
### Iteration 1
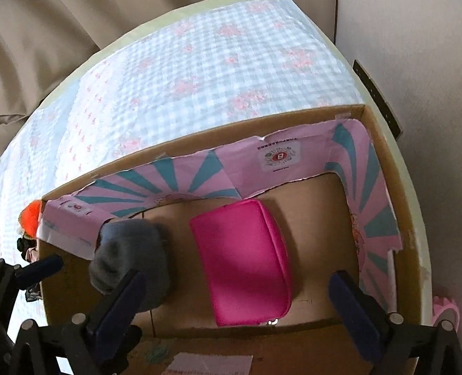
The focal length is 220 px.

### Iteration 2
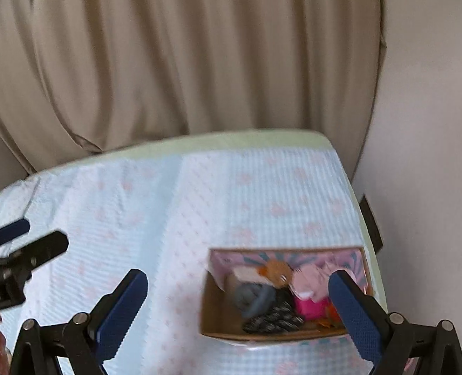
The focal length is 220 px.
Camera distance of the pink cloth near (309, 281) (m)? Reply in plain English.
It's about 0.364 metres away.

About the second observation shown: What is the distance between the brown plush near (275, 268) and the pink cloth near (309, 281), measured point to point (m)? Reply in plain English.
Straight line: 0.071 metres.

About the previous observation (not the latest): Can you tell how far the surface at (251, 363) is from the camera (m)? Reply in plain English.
Maybe 0.113 metres.

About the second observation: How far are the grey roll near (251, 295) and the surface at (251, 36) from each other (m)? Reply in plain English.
Around 0.784 metres, point to point.

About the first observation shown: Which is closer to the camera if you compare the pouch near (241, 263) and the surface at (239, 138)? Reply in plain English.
That would be the surface at (239, 138).

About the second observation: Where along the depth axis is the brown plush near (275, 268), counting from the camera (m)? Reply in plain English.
Depth: 0.392 metres.

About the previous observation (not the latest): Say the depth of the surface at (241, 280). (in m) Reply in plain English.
Its depth is about 0.149 metres.

